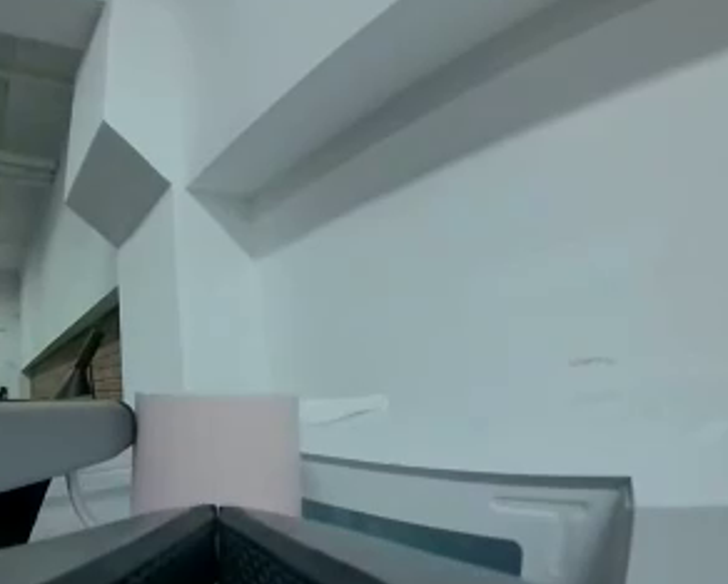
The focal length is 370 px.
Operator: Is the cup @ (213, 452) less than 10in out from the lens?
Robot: yes
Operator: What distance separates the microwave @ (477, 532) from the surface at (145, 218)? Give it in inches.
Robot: about 35.4in
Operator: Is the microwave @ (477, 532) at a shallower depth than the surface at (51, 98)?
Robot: yes
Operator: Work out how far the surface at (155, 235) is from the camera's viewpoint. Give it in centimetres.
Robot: about 74.1cm
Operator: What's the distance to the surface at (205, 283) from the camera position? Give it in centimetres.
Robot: about 70.5cm
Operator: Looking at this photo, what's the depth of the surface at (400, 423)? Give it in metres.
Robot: about 0.579m
